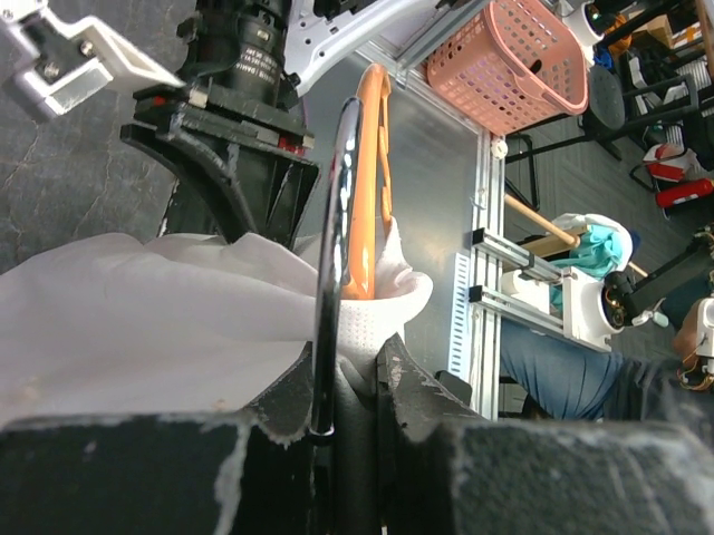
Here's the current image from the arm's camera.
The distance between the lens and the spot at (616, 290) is 857 mm.
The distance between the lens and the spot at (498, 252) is 825 mm.
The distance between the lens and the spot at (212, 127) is 232 mm.
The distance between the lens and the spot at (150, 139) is 262 mm.
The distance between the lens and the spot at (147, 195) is 494 mm.
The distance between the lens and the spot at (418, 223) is 739 mm.
